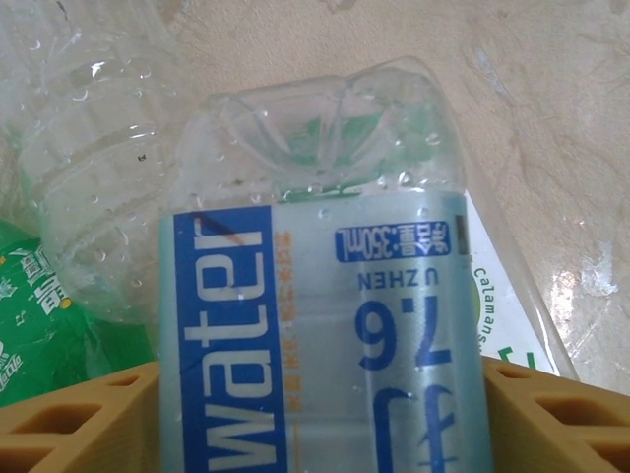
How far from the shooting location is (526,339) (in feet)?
0.34

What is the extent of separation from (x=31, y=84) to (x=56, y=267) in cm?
5.3

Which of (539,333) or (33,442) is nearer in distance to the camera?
(33,442)

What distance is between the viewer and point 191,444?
0.07 metres

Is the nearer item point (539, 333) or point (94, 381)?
point (94, 381)

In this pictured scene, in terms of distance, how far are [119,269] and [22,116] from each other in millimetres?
52

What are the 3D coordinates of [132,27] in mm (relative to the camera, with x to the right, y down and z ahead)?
(-81, -94, 172)

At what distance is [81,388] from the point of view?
0.08m

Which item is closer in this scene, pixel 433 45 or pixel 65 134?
pixel 65 134

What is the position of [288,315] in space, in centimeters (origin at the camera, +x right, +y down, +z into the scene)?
(-0.4, 1.3, 6.3)

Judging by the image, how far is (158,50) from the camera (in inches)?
6.69

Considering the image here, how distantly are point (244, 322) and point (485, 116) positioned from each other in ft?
0.46

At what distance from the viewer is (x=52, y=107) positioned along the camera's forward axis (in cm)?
10.8

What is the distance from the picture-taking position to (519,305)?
10.6cm

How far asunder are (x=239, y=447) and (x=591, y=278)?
0.480ft

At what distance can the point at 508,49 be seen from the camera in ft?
0.53

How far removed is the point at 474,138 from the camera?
15.6cm

